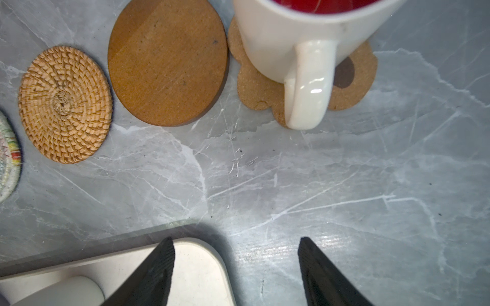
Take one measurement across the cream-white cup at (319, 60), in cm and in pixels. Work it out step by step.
Real size ~ 4.2 cm
Edges: (319, 14), (319, 122)
Size in the image = 122 - 14 = 108 px
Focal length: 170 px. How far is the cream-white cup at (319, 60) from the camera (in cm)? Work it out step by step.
Distance from the camera = focal length * real size / size in the image = 170 * 4.2 / 108 = 6.6 cm
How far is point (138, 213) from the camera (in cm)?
17.2
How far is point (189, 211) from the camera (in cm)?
16.4
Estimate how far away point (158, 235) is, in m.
0.171
